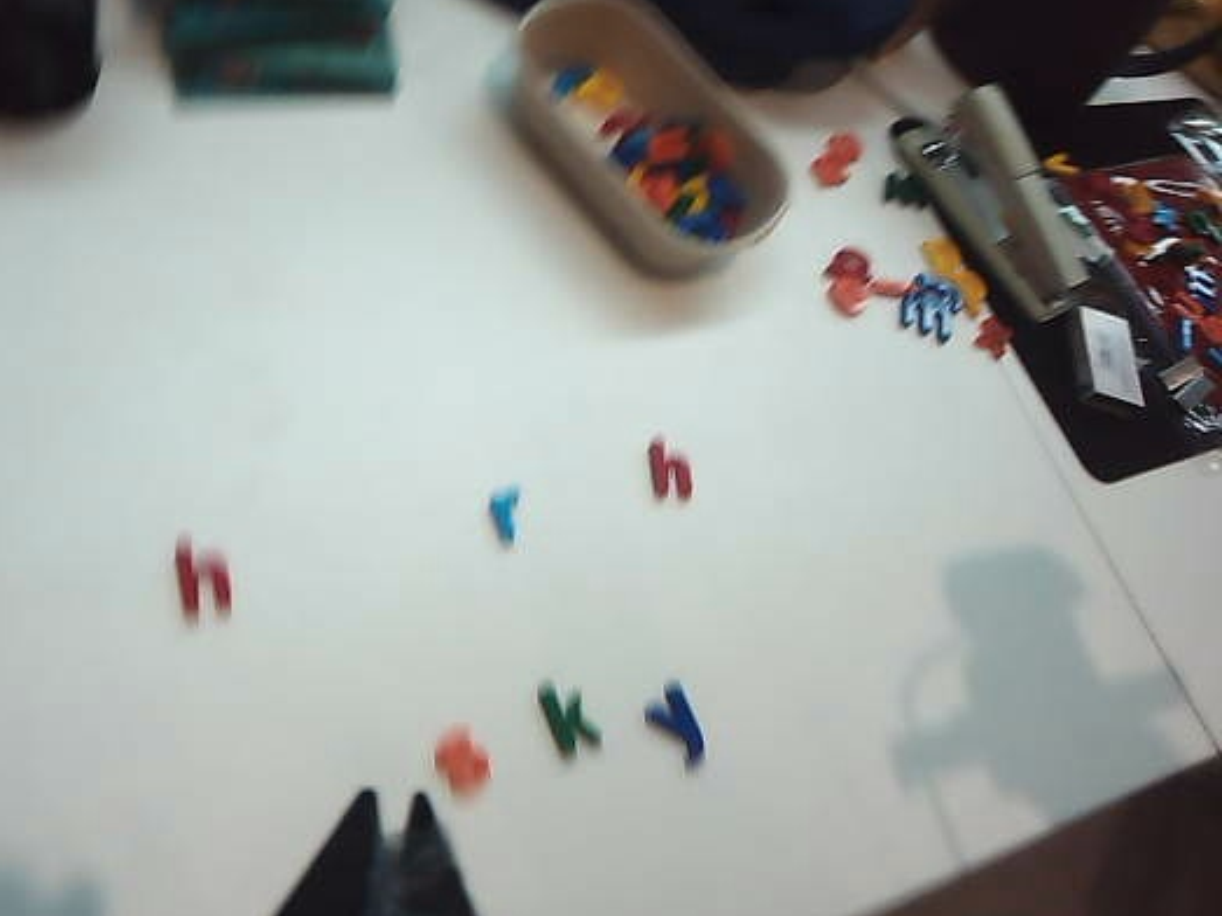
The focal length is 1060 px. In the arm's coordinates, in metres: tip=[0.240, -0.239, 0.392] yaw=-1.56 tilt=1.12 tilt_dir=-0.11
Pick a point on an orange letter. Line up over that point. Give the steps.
Orange letter: at (463, 762)
Going straight down, the gripper lands: below the picture
Gap right in the picture ≈ 0.090 m
Gap up in the picture ≈ 0.110 m
Picture right, in the arm's axes = (cos(yaw), sin(yaw)) = (cos(-1.56), sin(-1.56)) = (0.011, -1.000)
Picture up, in the arm's axes = (-sin(yaw), cos(yaw)) = (1.000, 0.011)
Move = gap right · picture right + gap up · picture up = 0.090 · (0.011, -1.000) + 0.110 · (1.000, 0.011) = (0.111, -0.089) m
Target = tip + move = (0.240, -0.239) + (0.111, -0.089) = (0.351, -0.328) m
Length of the move = √(0.111² + (-0.089)²) = 0.142 m
Lined up before the move (within 0.02 m)? 0.142 ≥ 0.02, so no
